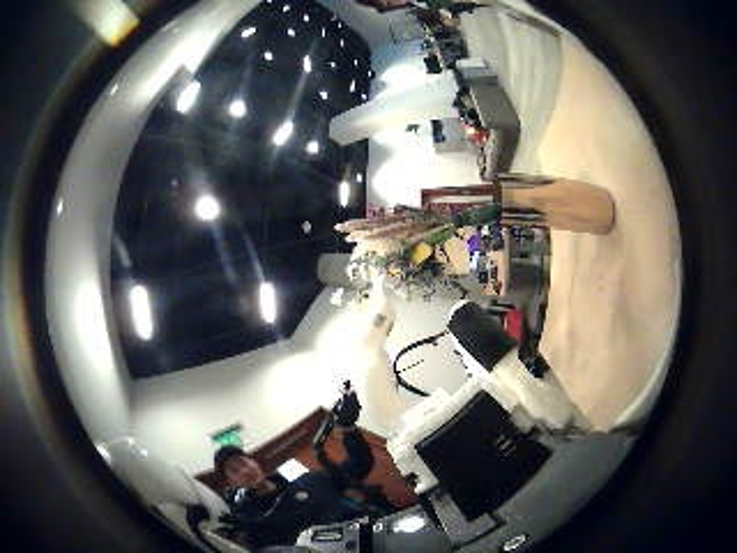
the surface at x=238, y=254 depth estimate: 241.7 cm.
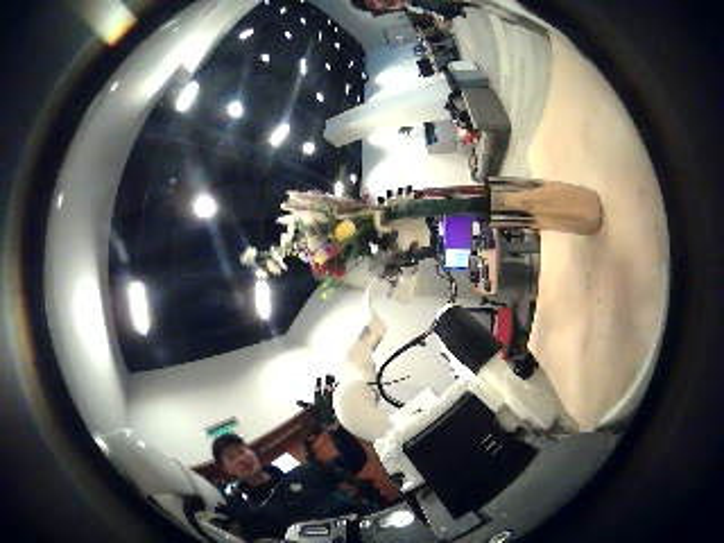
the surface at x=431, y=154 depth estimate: 361.7 cm.
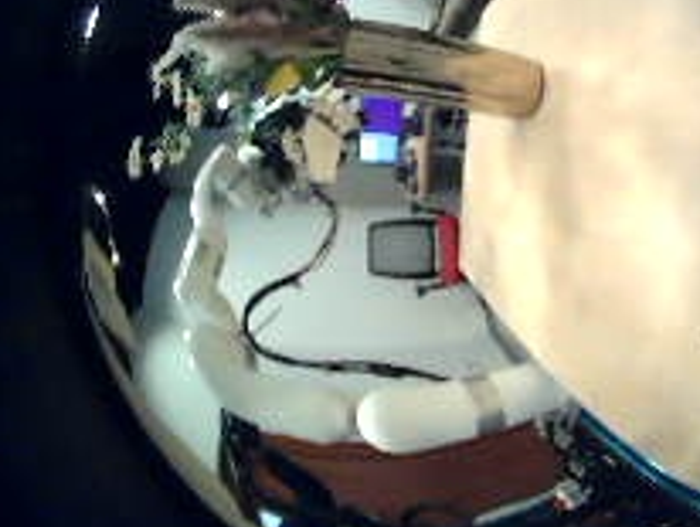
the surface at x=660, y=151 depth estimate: 7.7 cm.
